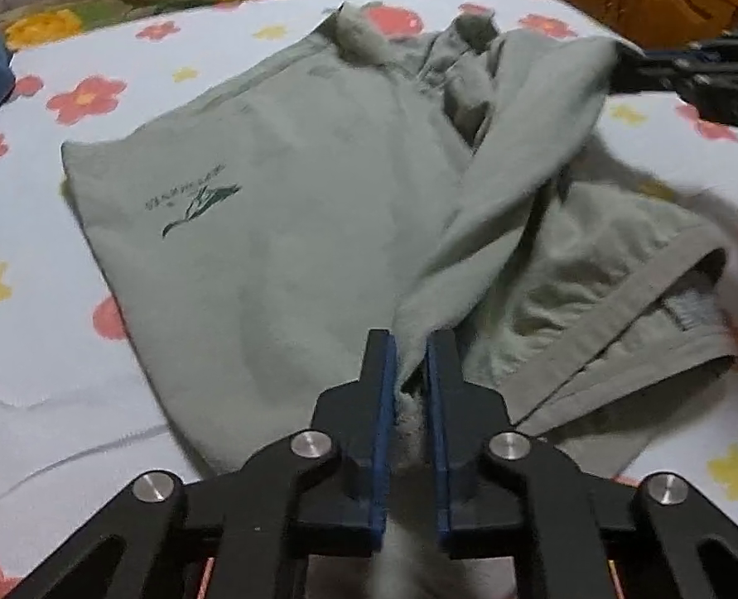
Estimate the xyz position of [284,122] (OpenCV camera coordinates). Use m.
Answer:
(-0.042, -0.084, 0.234)

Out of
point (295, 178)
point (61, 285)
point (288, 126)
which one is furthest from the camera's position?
point (288, 126)

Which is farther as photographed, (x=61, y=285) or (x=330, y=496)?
(x=61, y=285)

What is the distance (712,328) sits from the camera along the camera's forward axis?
0.491 ft

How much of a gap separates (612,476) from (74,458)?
16.4 centimetres

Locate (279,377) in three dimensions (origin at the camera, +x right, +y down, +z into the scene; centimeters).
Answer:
(-2.6, 2.3, 14.7)

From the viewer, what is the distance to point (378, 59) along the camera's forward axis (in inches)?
10.53

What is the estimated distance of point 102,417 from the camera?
14.4 centimetres

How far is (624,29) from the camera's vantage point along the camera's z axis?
46.73 inches

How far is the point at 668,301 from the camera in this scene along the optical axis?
0.503 feet

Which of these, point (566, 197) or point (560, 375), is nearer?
point (560, 375)

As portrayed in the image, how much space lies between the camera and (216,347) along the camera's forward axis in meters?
0.157

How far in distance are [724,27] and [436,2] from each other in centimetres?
106.7

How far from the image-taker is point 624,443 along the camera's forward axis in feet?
0.482

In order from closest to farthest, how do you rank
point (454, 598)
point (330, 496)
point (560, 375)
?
point (330, 496) → point (454, 598) → point (560, 375)

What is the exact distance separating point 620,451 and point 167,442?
0.139 metres

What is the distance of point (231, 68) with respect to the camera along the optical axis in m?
0.279

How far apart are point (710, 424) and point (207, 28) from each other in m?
0.377

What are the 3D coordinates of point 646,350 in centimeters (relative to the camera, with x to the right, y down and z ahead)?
(8.8, 1.9, 14.7)

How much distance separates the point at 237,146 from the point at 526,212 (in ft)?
0.432

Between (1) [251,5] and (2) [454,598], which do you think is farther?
(1) [251,5]

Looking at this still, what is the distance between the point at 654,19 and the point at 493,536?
1.496 meters

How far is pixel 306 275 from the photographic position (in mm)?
174
